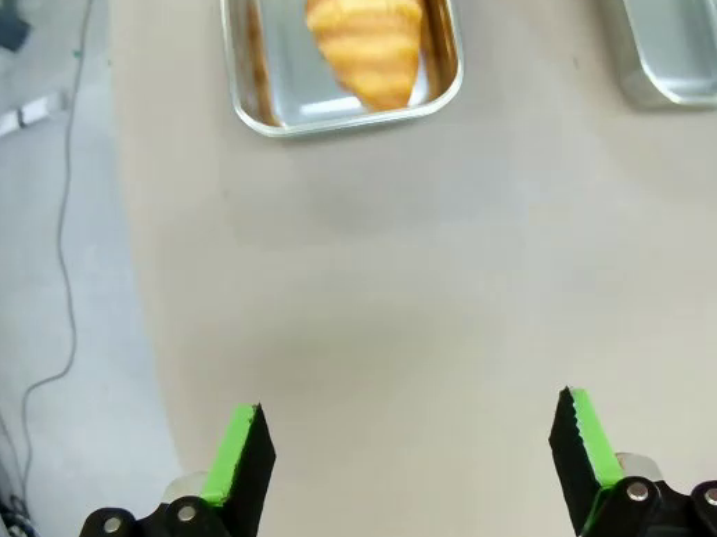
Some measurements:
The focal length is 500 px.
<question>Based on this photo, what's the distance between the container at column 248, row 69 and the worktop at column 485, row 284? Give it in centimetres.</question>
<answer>19.9 centimetres</answer>
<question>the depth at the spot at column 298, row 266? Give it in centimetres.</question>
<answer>31.9 centimetres</answer>
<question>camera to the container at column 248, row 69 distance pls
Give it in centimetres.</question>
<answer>28.4 centimetres</answer>
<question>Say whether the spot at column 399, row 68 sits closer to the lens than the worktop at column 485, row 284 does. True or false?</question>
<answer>True</answer>
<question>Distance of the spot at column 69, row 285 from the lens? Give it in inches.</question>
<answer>48.7 inches</answer>
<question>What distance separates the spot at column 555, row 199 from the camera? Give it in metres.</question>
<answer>0.308 metres</answer>
